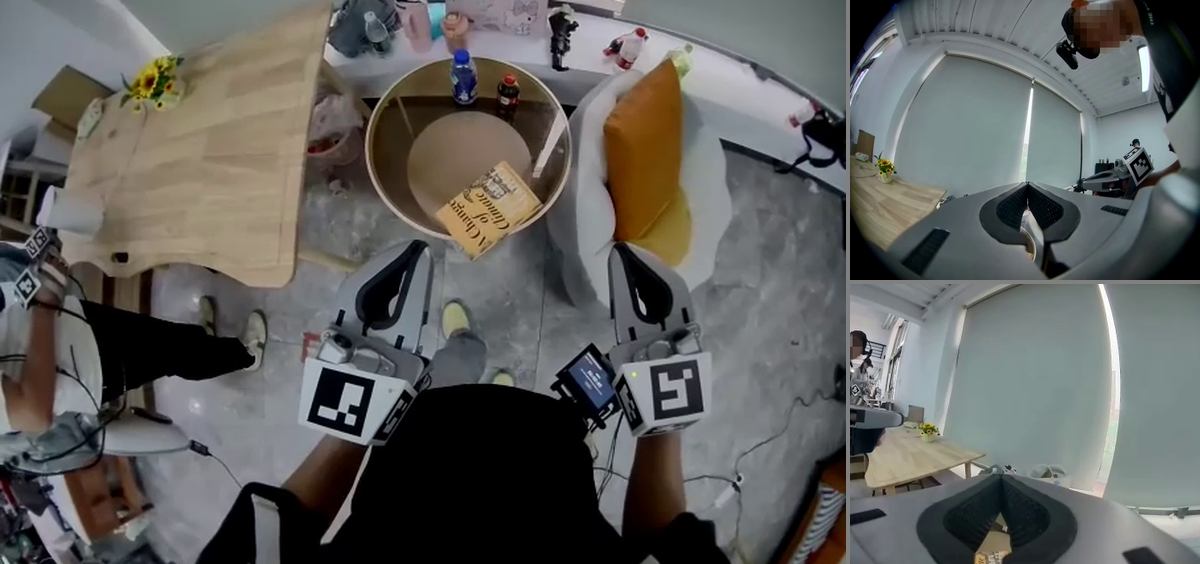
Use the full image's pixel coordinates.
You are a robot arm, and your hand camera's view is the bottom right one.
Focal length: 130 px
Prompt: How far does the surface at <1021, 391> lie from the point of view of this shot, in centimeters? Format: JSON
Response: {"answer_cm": 113.3}

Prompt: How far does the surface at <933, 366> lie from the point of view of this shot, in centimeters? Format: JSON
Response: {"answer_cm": 139.4}

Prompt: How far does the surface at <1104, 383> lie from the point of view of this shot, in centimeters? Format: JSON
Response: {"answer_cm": 87.3}

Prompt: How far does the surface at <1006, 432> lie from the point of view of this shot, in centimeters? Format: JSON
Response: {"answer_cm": 120.6}

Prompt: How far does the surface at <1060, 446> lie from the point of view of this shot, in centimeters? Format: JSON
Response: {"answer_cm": 103.3}

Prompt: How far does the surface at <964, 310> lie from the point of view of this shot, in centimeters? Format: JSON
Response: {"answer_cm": 140.5}

